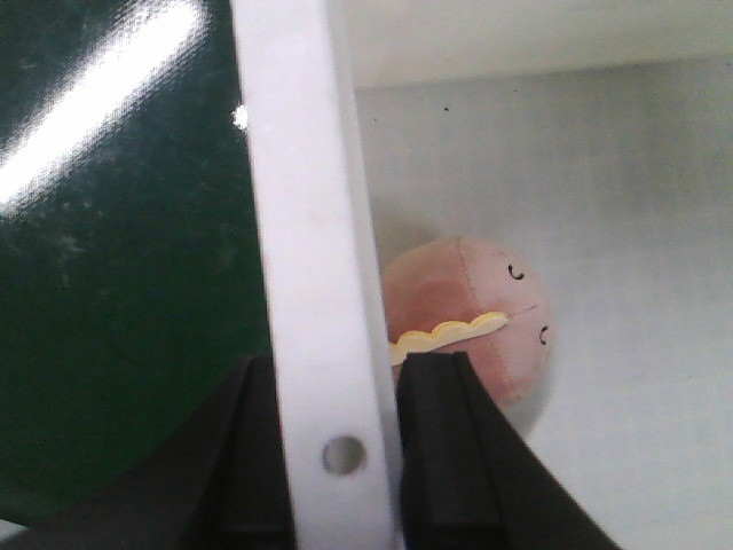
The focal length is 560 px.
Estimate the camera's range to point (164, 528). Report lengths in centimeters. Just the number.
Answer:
6.3
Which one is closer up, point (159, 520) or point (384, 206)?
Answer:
point (159, 520)
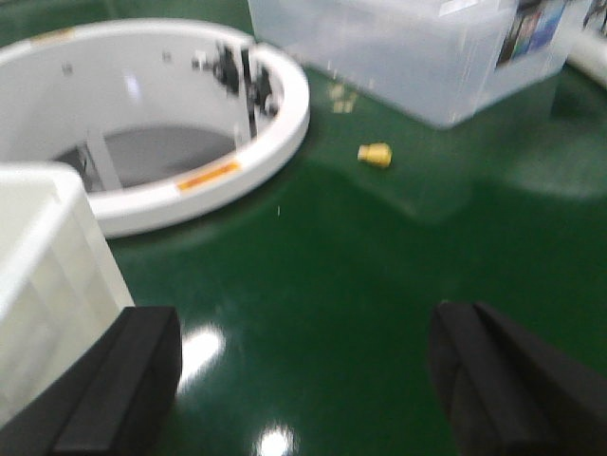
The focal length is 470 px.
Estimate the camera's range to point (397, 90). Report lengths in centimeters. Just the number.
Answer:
74.6
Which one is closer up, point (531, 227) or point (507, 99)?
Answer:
point (531, 227)
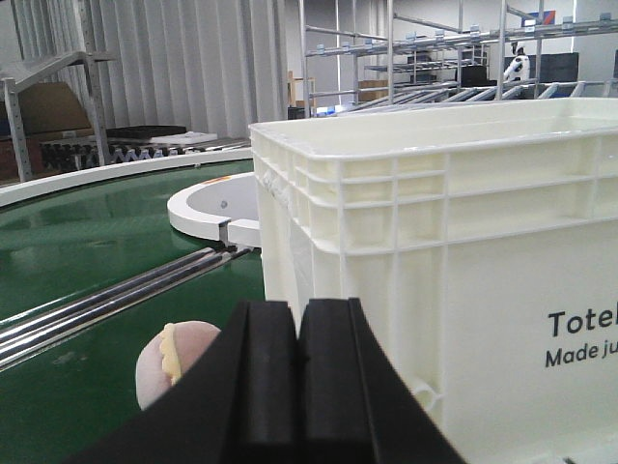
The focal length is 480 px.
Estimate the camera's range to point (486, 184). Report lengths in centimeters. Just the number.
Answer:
25.3
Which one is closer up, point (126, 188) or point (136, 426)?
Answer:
point (136, 426)
